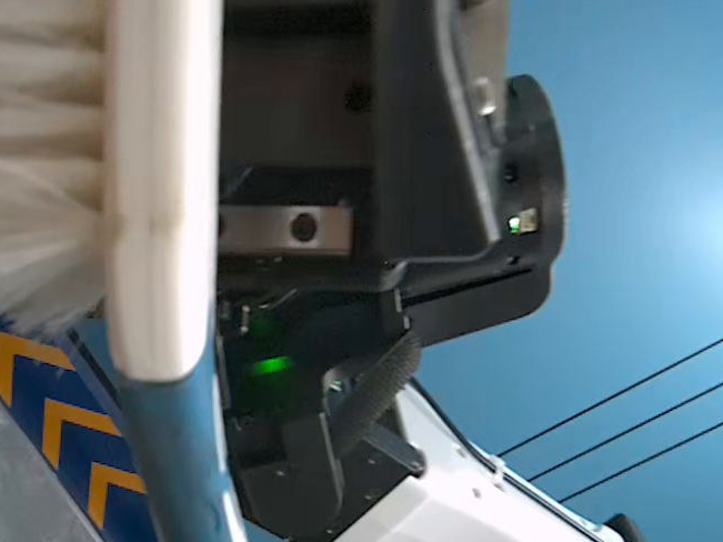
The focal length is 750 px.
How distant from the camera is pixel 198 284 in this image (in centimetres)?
7.3

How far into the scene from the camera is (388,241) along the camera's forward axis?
0.427 feet

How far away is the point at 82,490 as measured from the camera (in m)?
0.77

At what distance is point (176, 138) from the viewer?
7.2cm

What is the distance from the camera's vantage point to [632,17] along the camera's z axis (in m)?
0.66

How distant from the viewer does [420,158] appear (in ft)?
0.39

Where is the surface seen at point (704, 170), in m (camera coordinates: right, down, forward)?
(0.274, -0.069, 0.686)

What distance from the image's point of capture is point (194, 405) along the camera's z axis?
73mm

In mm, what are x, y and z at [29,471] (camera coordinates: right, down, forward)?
(-321, 180, 662)

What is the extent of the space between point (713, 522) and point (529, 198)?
653mm

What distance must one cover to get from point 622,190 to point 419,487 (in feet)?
1.57

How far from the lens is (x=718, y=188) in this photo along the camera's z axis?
69.0 centimetres

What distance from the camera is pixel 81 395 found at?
750 mm

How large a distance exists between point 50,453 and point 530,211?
2.271 ft

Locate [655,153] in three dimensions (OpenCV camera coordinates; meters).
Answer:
(0.234, -0.082, 0.683)
